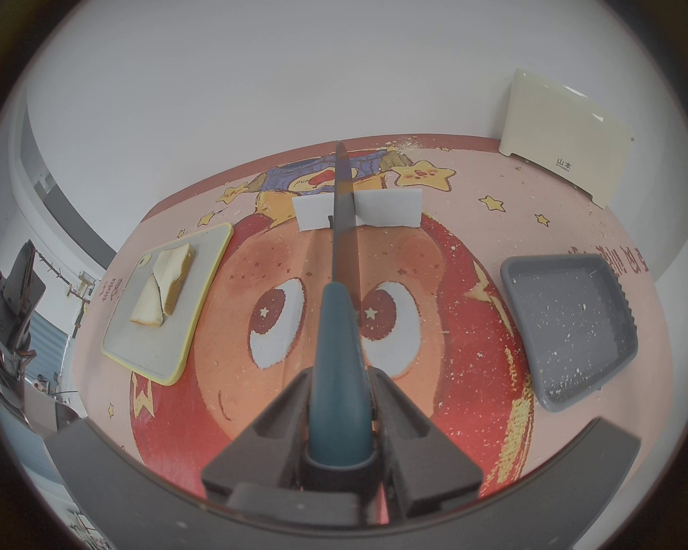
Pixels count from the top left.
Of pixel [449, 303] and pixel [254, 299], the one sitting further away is pixel [254, 299].
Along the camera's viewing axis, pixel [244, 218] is 22.3 cm out.
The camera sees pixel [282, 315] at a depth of 13.3 cm.
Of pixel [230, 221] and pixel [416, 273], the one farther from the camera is pixel [230, 221].
